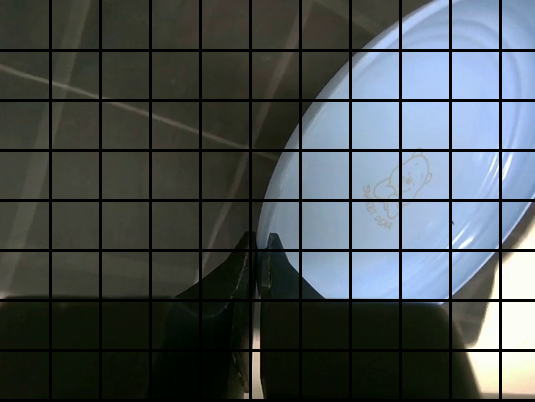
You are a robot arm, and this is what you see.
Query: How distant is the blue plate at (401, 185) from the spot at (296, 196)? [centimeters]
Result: 6.8 cm.
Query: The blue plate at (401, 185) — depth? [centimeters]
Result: 18.1 cm.
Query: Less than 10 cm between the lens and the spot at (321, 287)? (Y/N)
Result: N.
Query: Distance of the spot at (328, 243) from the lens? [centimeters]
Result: 17.5 cm.
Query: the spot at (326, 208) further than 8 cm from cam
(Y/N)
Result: Y.
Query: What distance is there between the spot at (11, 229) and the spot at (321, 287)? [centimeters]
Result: 15.9 cm.
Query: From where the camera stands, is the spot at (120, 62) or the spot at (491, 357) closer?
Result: The spot at (120, 62).
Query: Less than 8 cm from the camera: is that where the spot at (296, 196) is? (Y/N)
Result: N.
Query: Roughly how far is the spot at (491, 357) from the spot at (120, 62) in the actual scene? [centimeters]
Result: 45.9 cm.
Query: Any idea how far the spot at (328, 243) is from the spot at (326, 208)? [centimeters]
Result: 2.2 cm.
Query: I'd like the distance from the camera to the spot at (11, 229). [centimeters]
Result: 15.5 cm.
